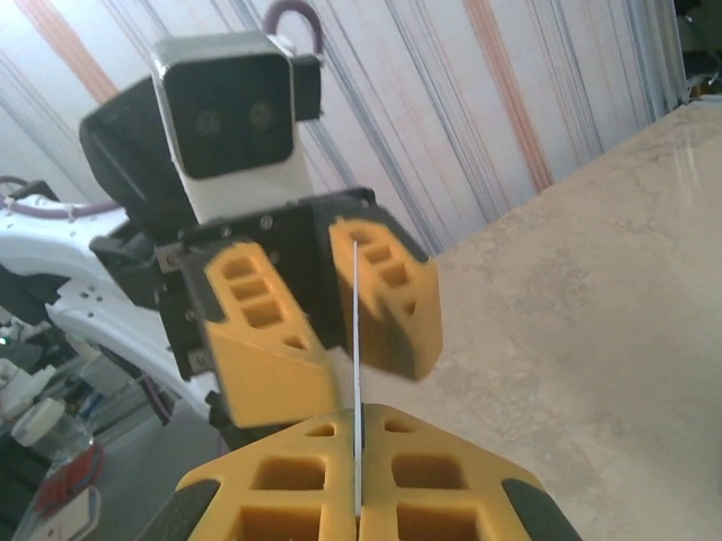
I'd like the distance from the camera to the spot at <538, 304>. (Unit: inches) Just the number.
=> 20.9
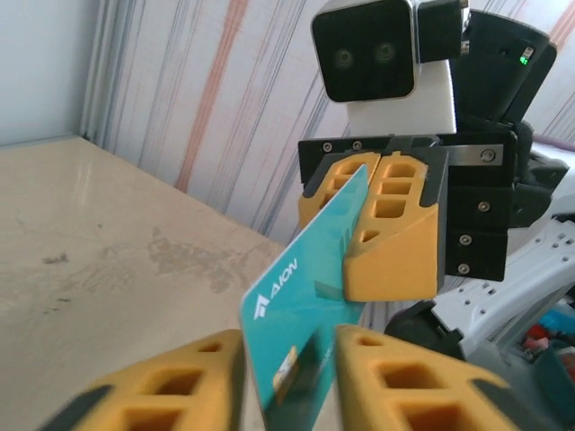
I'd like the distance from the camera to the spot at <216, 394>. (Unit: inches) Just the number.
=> 2.4
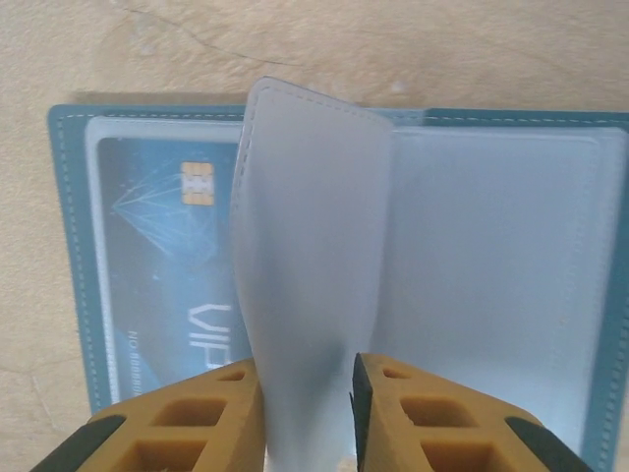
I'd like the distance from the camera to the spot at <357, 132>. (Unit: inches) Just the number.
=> 3.6
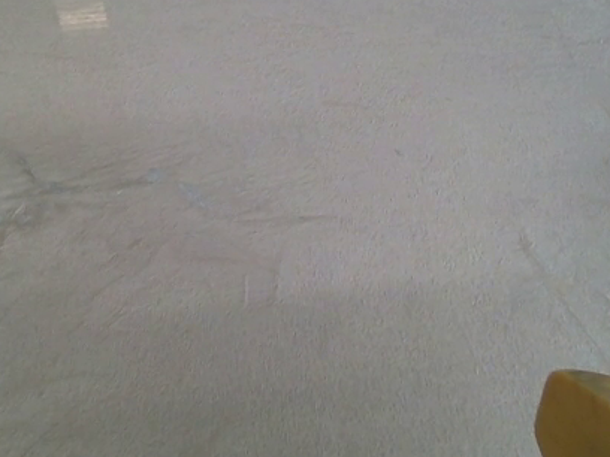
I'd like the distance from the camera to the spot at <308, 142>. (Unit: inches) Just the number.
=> 8.7
